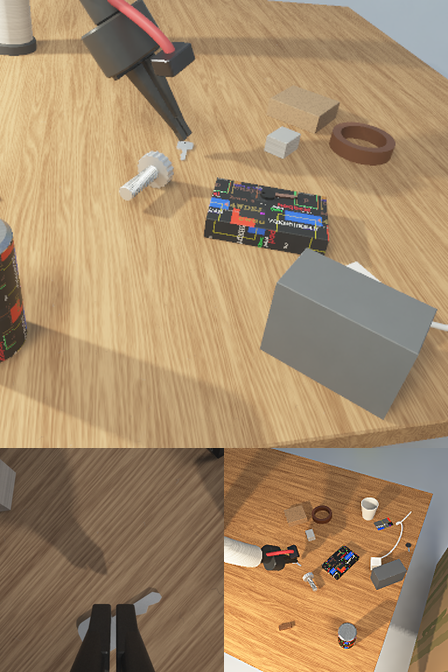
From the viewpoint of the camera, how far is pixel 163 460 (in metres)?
0.155

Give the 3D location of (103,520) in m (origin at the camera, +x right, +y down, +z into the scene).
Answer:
(-0.006, -0.028, 0.158)

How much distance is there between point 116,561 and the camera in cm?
14.7

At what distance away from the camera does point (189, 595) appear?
0.129m

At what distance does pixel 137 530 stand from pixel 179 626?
65mm

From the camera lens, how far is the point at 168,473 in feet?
0.497

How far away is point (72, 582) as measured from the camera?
15.3 centimetres

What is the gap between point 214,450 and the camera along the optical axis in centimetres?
14.1

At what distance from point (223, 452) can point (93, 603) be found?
0.416 ft

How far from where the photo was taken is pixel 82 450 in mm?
179

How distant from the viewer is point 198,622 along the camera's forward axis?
0.406 ft

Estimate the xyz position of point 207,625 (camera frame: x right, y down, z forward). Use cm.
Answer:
(5.3, 3.6, 12.2)

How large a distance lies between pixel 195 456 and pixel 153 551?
0.071 metres

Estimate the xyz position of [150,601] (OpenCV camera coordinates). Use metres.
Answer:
(0.023, 0.025, 0.132)

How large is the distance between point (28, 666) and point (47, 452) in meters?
0.167

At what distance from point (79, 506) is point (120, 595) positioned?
74 mm

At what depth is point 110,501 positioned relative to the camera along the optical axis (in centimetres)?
15.9

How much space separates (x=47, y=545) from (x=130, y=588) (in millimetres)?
72
